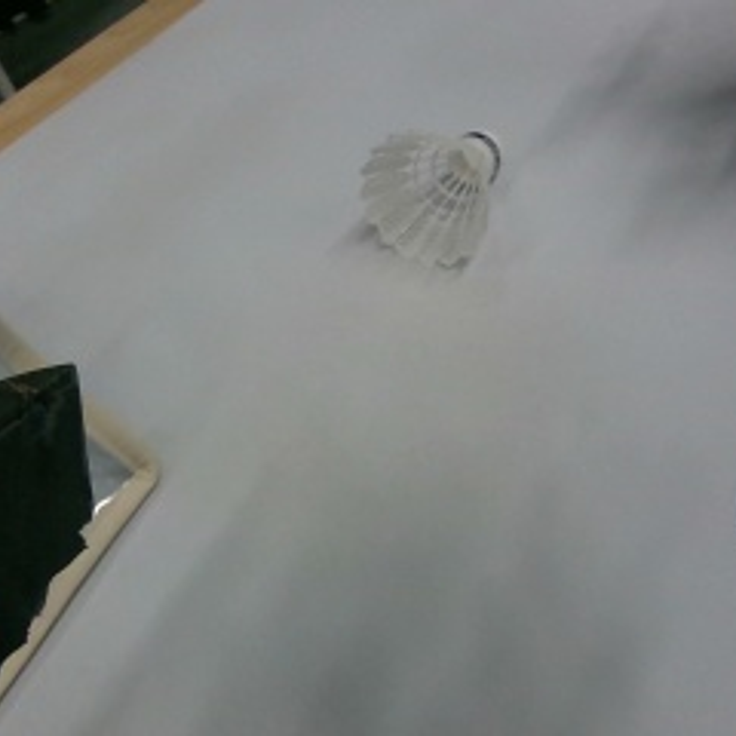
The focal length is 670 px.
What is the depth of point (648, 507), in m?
0.231
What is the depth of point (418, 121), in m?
0.393
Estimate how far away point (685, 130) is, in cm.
35.2
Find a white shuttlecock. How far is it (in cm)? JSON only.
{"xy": [430, 173], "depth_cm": 33.3}
